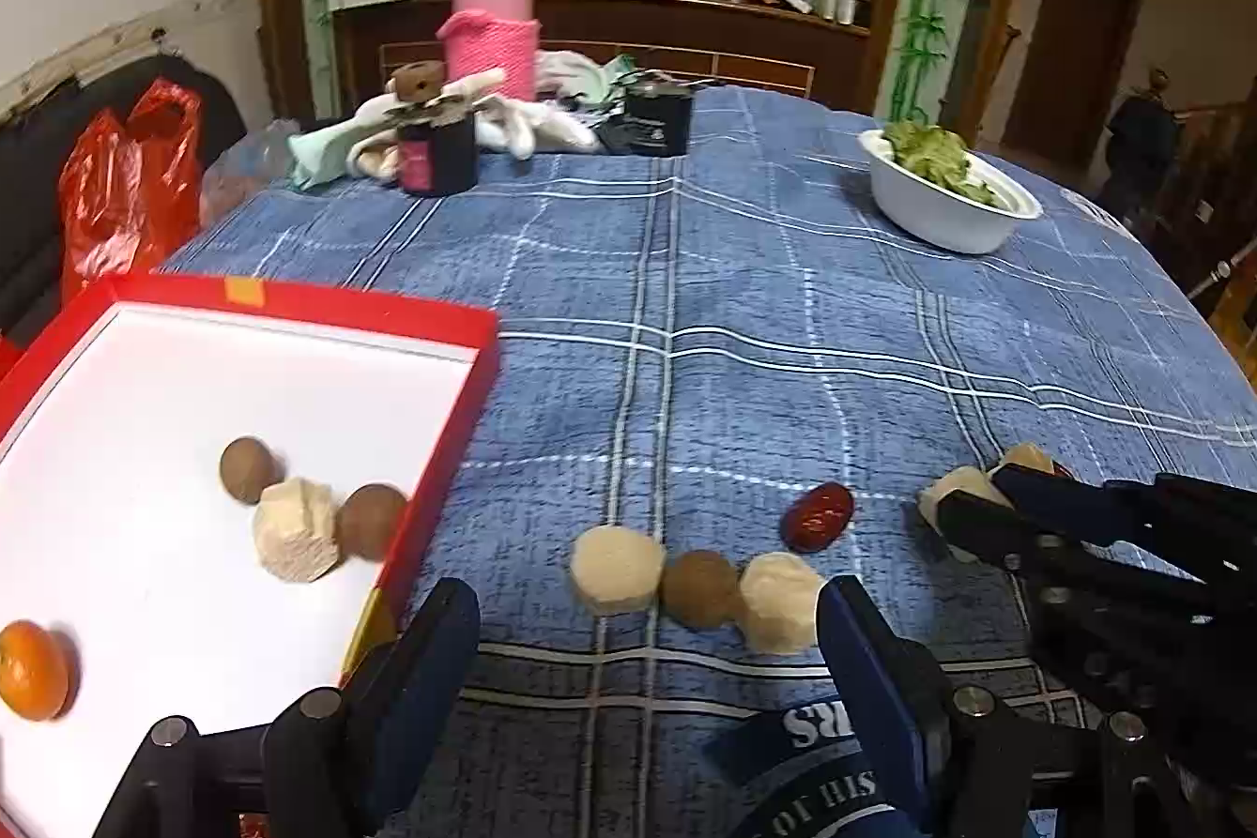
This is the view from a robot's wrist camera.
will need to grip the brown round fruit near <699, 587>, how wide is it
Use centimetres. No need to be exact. Roughly 2 cm.
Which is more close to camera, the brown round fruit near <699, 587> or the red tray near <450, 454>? The brown round fruit is nearer the lens.
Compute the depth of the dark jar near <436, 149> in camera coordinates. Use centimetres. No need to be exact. Looks like 33 cm.
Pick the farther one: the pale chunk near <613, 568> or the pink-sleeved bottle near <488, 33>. The more distant is the pink-sleeved bottle.
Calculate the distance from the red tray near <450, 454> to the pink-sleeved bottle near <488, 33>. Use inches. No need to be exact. 15 in or so.
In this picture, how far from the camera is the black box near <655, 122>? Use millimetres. Roughly 405 mm from the viewpoint.
